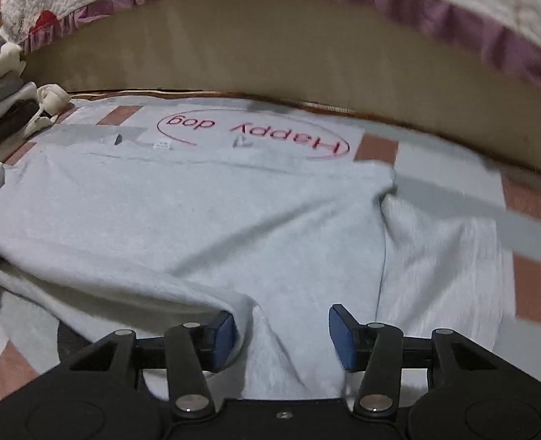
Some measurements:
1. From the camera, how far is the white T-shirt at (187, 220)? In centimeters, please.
Roughly 26.8 cm from the viewpoint.
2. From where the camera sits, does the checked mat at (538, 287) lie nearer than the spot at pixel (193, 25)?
Yep.
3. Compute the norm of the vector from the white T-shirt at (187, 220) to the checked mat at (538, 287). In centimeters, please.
Straight line: 32.8 cm.
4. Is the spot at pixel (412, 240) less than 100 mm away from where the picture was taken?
Nope.
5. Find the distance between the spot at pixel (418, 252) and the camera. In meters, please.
0.212 m or so.
